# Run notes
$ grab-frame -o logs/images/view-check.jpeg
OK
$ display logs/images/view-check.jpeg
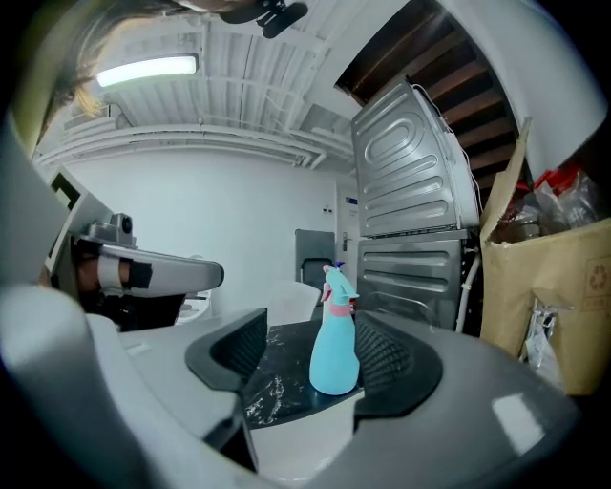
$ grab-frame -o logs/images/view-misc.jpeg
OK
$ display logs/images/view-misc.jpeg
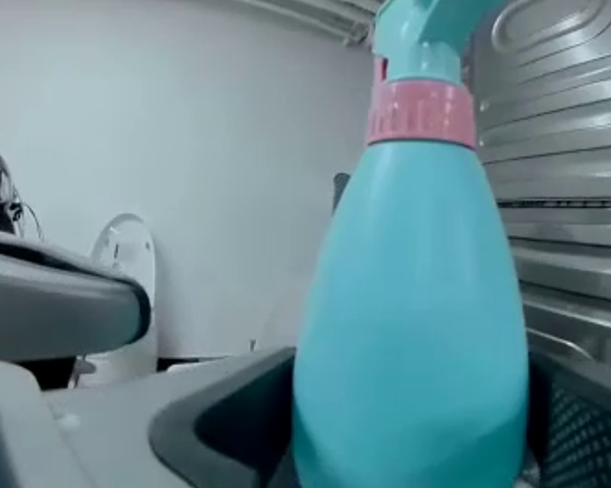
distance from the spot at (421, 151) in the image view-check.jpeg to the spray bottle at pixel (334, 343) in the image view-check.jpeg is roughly 70 cm
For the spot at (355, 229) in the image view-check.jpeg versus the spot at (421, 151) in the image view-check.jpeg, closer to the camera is the spot at (421, 151) in the image view-check.jpeg.
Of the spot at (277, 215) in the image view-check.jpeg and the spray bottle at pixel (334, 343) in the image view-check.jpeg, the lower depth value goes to the spray bottle at pixel (334, 343) in the image view-check.jpeg.
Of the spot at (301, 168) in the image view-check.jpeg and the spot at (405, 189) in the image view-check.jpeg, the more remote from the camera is the spot at (301, 168) in the image view-check.jpeg.
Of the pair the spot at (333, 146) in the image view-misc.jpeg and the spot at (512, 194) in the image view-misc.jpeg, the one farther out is the spot at (333, 146) in the image view-misc.jpeg.
